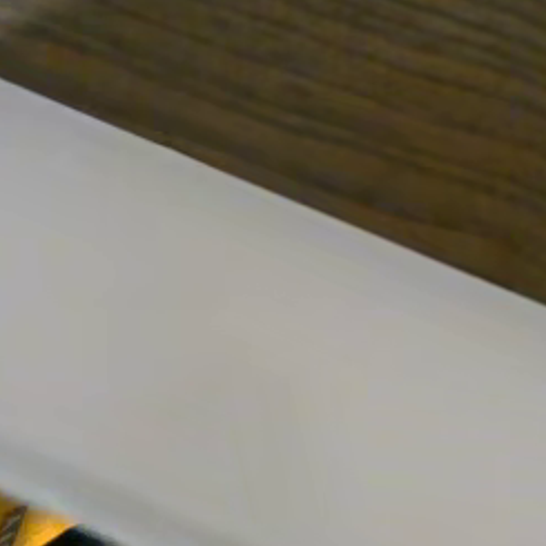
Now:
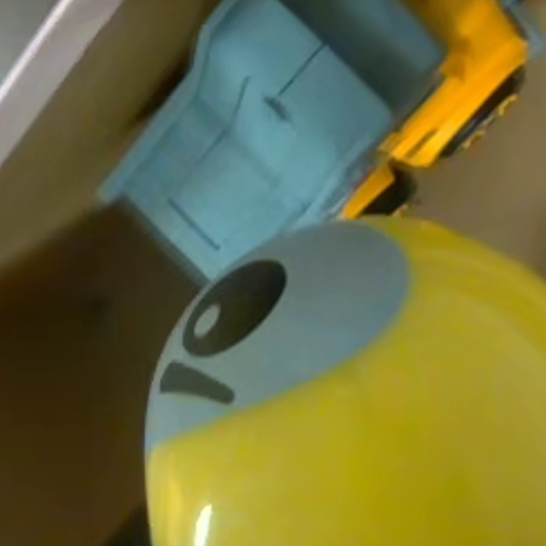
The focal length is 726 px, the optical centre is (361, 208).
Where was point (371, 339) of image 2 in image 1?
moved
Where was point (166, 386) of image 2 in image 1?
moved
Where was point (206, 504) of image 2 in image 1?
moved
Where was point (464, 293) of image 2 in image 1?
moved
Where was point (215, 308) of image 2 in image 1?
out of view
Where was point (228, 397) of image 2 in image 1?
moved
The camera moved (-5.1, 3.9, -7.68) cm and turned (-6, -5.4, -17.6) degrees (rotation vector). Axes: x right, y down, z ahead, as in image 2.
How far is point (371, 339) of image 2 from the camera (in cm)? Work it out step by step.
Match in image 1: it moved, so can't triangulate
Depth by eye ~ 6.2 cm
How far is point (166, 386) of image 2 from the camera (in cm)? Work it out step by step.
Match in image 1: it moved, so can't triangulate
Depth by eye ~ 7.0 cm
